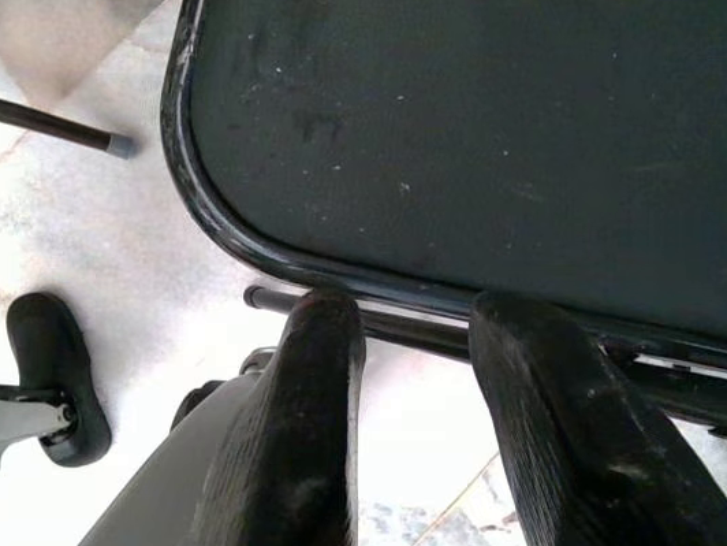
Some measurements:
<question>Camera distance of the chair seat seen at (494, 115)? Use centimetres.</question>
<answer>About 21.1 cm.</answer>
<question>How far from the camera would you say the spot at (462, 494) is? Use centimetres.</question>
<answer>I'd say 64.7 cm.</answer>
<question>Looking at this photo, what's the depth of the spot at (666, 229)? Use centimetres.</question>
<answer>It's about 21.3 cm away.</answer>
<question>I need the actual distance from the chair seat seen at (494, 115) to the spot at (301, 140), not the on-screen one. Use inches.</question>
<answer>Looks like 2.9 in.</answer>
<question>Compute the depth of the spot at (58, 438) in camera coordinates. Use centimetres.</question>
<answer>60.0 cm from the camera.</answer>
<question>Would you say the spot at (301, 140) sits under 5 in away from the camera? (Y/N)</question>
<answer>N.</answer>
